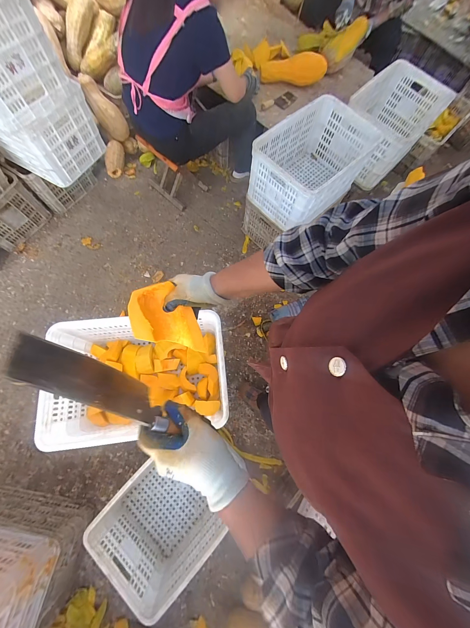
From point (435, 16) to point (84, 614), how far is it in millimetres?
3642

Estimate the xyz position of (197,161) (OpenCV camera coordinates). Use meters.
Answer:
(-0.259, -1.050, 1.670)

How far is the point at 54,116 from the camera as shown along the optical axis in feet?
3.373

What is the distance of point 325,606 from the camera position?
20.3 centimetres

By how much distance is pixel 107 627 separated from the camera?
40.67 inches

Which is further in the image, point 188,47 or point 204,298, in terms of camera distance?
point 188,47

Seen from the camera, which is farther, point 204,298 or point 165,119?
point 165,119

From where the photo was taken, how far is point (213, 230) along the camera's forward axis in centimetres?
157.0

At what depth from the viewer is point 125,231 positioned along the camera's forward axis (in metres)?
1.539

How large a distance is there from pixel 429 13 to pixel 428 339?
2467 millimetres

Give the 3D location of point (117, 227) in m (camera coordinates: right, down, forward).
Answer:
(-0.747, -0.552, 1.534)

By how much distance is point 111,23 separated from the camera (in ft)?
4.278

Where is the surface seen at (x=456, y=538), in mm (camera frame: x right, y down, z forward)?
(113, 114, 123)

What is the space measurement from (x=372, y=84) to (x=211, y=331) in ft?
4.461

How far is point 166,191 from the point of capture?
1.587 m

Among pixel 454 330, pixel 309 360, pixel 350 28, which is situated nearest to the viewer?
pixel 454 330

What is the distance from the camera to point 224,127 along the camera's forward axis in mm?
1245

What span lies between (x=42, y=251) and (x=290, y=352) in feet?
5.727

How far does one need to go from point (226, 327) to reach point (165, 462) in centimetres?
113.6

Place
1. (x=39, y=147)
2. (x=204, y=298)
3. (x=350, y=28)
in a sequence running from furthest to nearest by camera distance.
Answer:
(x=350, y=28), (x=39, y=147), (x=204, y=298)

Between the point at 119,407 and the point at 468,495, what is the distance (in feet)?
1.014

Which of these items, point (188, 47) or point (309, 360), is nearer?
point (309, 360)

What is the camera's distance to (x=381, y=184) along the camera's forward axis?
5.280 feet
